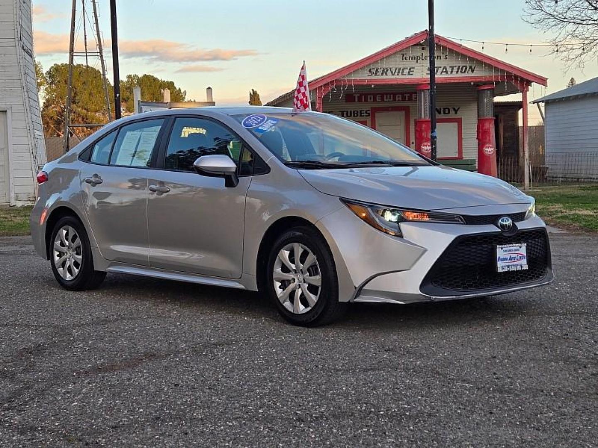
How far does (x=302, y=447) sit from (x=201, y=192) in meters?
3.17

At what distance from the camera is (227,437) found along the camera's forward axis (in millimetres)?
3457

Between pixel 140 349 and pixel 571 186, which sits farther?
pixel 571 186

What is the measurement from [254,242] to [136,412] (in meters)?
2.16

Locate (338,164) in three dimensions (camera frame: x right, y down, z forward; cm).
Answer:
(29, -44, 591)

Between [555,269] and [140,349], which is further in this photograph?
[555,269]

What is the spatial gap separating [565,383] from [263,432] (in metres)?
1.67

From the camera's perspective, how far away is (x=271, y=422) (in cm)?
362

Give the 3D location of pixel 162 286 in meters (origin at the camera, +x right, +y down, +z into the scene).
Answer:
(-1.30, 0.60, 7.58)

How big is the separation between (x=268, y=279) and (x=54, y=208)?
279 centimetres

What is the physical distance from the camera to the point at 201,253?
243 inches

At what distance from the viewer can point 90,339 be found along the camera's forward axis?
17.6ft

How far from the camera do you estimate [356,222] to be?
5.21 metres

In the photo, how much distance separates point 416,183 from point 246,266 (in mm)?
1396

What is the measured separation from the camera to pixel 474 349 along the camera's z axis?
4.82 metres

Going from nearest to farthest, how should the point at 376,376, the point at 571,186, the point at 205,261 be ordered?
the point at 376,376, the point at 205,261, the point at 571,186

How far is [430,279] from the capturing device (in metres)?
5.11

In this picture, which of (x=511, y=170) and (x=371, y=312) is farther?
(x=511, y=170)

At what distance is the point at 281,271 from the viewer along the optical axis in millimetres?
5605

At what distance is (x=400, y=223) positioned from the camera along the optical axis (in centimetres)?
512

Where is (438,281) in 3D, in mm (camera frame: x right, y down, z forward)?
(902, 370, 5148)

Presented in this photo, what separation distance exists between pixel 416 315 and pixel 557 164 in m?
29.9

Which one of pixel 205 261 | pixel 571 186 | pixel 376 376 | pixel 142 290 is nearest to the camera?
pixel 376 376
